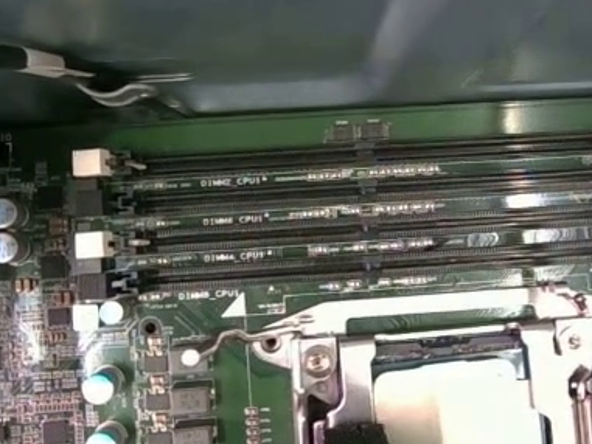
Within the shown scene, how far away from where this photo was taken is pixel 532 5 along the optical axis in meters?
0.108

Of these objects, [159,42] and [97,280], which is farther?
[97,280]

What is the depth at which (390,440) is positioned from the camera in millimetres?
162

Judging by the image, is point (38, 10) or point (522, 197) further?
point (522, 197)

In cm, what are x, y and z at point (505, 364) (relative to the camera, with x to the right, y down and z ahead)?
(5.6, 3.8, 16.2)

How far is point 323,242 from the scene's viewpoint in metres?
0.169

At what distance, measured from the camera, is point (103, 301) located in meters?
0.166

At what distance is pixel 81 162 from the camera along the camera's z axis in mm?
152

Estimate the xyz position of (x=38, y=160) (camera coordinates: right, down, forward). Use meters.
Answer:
(-0.070, -0.017, 0.169)

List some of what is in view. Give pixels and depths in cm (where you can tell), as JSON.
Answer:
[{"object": "thin wire locking lever", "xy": [227, 337]}, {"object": "thin silver windowed cpu cover", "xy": [558, 412], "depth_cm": 16.2}]

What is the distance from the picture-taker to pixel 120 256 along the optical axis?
0.156 metres

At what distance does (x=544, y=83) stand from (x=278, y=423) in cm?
11.6

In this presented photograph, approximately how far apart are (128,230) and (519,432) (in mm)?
115

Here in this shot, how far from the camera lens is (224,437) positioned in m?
0.167

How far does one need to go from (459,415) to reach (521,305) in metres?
0.034

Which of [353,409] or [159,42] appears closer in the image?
[159,42]

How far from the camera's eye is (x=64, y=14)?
0.354 feet
